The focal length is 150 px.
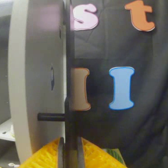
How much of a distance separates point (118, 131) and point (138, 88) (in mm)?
372

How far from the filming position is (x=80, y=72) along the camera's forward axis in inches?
37.08

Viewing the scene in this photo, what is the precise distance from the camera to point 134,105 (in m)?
0.925

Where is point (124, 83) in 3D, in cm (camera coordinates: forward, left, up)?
(91.5, -25.6, 0.1)

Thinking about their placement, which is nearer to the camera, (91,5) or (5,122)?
(5,122)

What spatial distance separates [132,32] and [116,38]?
12.0 cm

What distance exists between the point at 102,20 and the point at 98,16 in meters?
0.047

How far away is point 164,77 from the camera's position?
2.775 ft

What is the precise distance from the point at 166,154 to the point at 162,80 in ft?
2.254

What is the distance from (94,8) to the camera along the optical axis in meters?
0.896

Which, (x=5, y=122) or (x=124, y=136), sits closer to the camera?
(x=5, y=122)

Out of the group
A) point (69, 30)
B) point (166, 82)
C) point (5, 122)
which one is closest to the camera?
point (69, 30)

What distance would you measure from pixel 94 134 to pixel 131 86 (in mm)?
459

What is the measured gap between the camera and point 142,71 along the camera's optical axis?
2.929 feet

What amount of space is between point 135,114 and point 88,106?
32.3 centimetres

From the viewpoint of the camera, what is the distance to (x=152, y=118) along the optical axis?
3.015 ft

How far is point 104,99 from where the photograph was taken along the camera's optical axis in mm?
952

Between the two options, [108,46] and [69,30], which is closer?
[69,30]

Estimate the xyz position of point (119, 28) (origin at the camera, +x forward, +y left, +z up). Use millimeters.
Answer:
(880, -242, 412)

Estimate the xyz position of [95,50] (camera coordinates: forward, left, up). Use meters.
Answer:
(0.923, -0.073, 0.246)

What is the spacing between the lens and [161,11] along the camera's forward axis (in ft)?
2.623

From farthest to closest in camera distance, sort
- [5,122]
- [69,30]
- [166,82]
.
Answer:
[166,82], [5,122], [69,30]

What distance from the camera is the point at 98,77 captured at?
94.1cm
